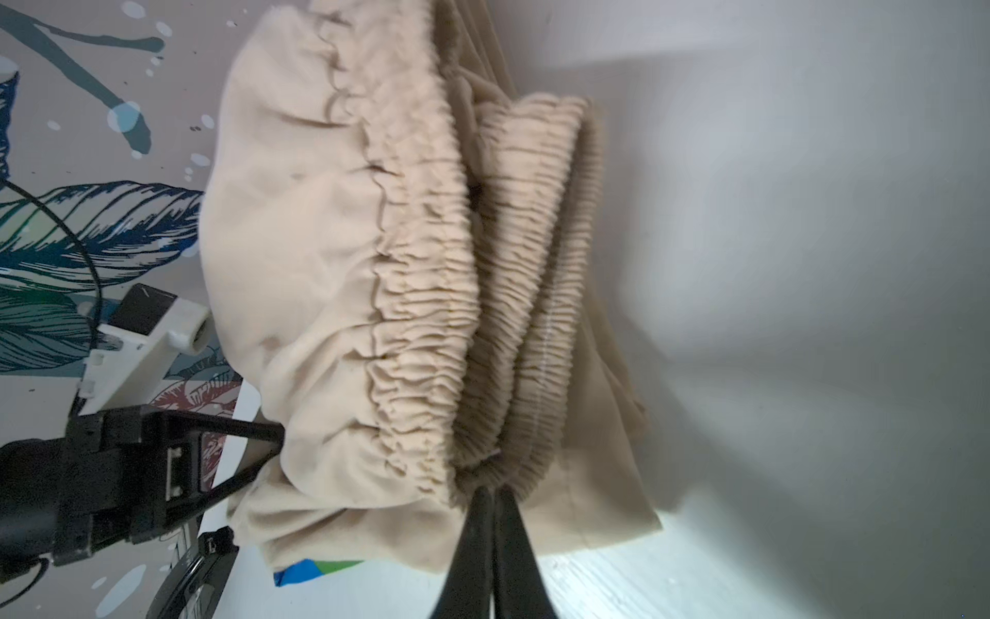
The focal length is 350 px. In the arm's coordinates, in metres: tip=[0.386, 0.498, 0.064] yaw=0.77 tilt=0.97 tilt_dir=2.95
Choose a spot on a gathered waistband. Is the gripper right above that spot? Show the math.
Gathered waistband: at (429, 279)
Going straight down, the gripper lands at: (539, 486)
Error right in the picture ≈ -0.007 m
Error up in the picture ≈ 0.056 m
Picture right, in the arm's axes = (cos(yaw), sin(yaw)) = (cos(0.77), sin(0.77)) = (0.718, 0.696)
Picture up, in the arm's axes = (-sin(yaw), cos(yaw)) = (-0.696, 0.718)
Move = error right × picture right + error up × picture up = -0.007 × (0.718, 0.696) + 0.056 × (-0.696, 0.718) = (-0.044, 0.035) m
Goal = tip + move = (0.386, 0.498) + (-0.044, 0.035) = (0.342, 0.533) m
Length of the move = √((-0.044)² + 0.035²) = 0.056 m
Lined up (within 0.02 m)? 0.056 ≥ 0.02, so no
